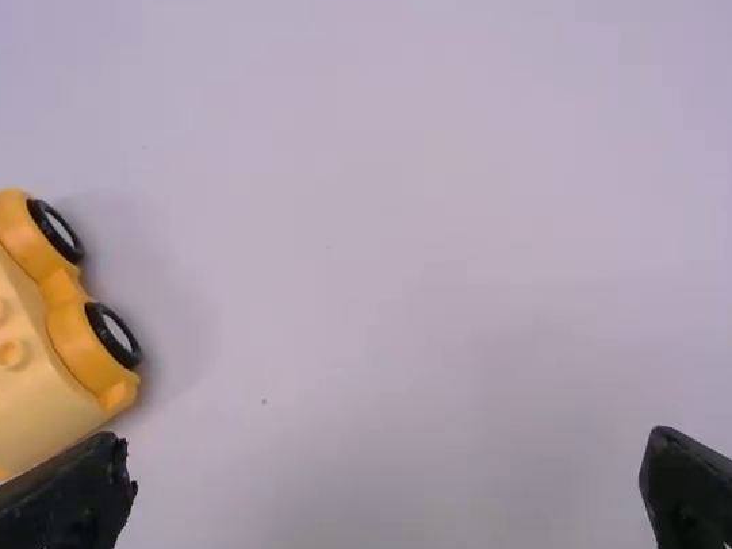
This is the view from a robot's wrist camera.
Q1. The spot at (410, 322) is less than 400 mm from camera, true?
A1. Yes

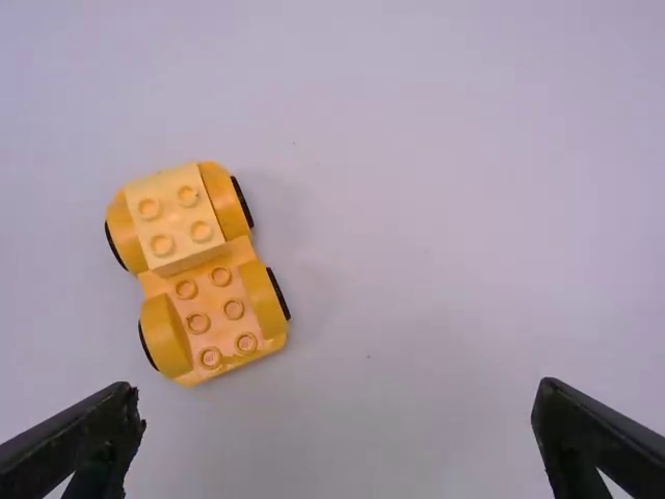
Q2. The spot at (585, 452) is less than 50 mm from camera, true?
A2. No

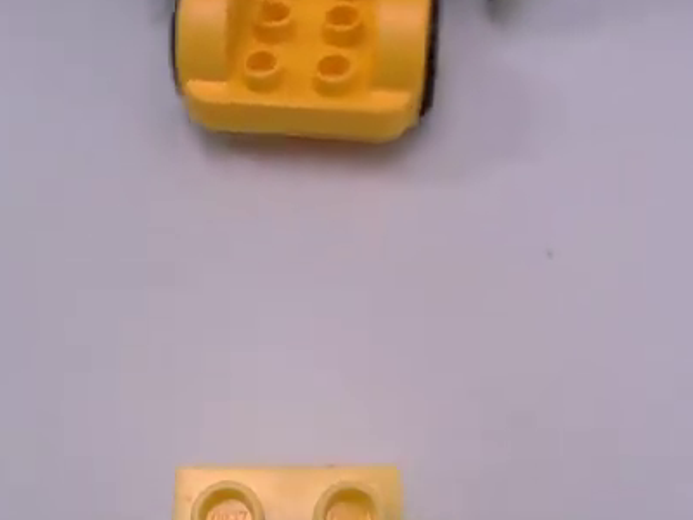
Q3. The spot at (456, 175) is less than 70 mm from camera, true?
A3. No

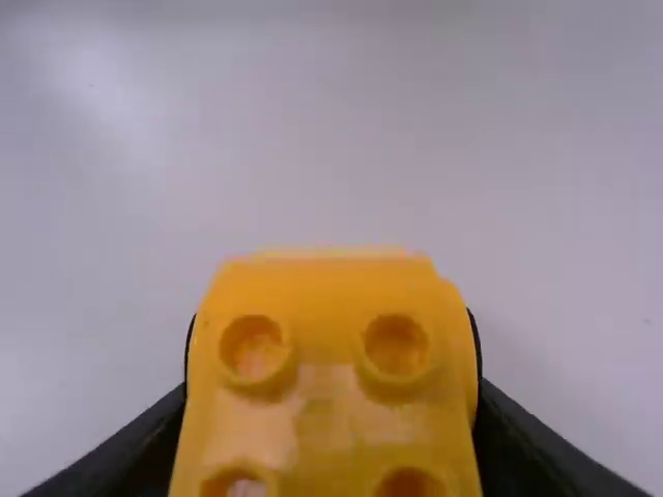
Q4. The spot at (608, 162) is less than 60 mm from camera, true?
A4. No

